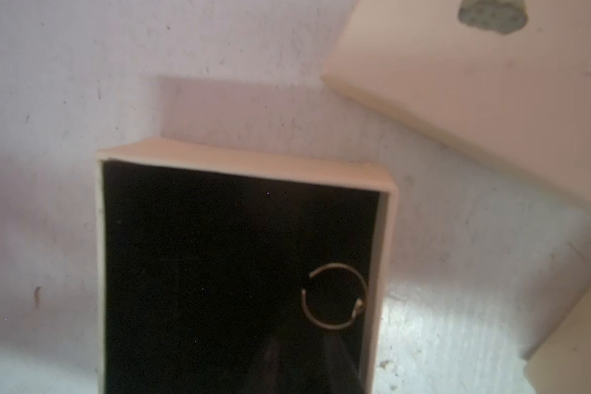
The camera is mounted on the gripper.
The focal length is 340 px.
left or right for the box seen at (172, 258)
Tell me briefly.
Left, as far as I can tell.
The box seen at (172, 258) relative to the end effector axis, up/down, as seen from the wrist camera? Roughly is fine. Tell me briefly.
Just 2 cm up.
What is the distance between the camera and the box seen at (172, 258)? Roughly is fine. Answer in a sentence.
The box seen at (172, 258) sits about 10 cm away.
